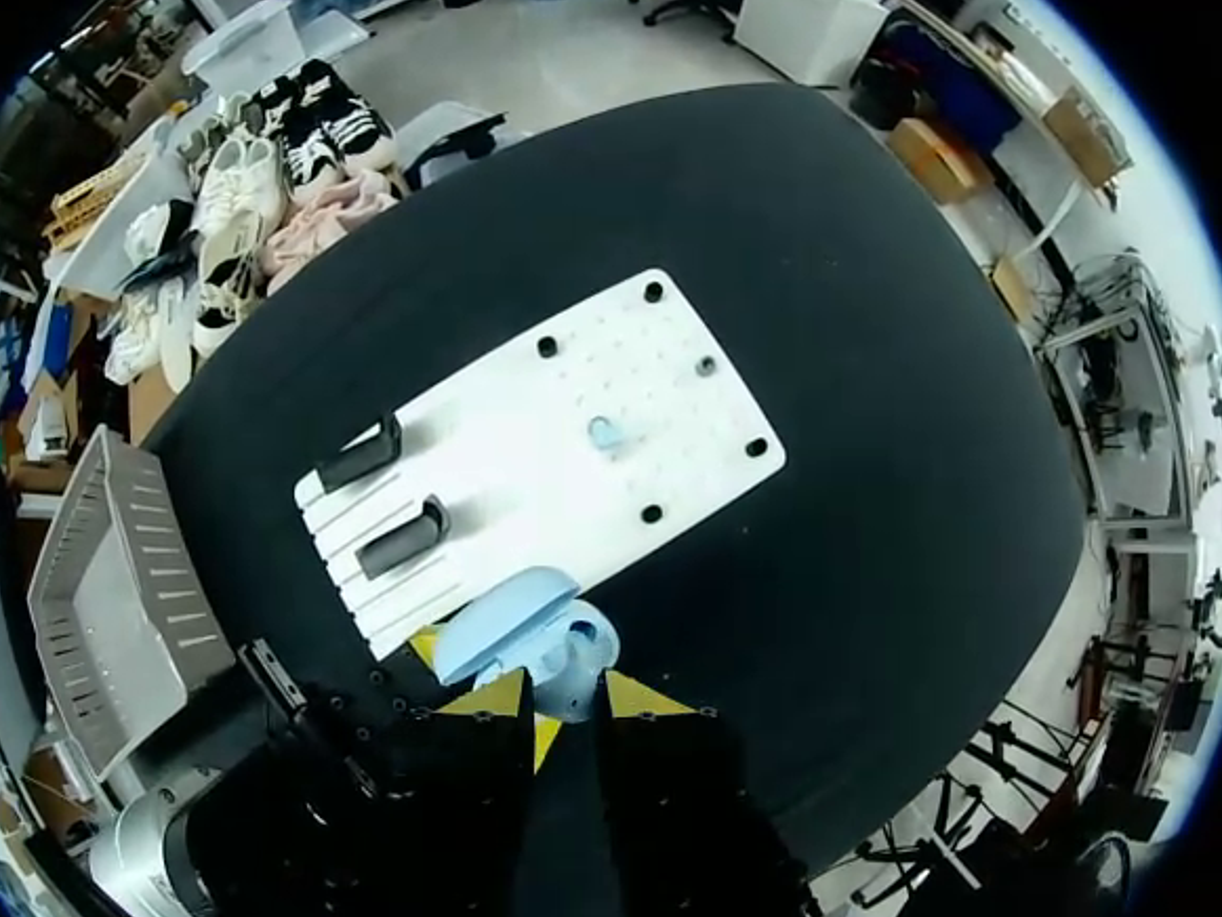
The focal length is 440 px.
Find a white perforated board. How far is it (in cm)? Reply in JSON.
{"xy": [499, 444], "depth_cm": 26.7}
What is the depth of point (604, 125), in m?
0.286
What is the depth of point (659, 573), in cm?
26.8
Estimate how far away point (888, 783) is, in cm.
25.6
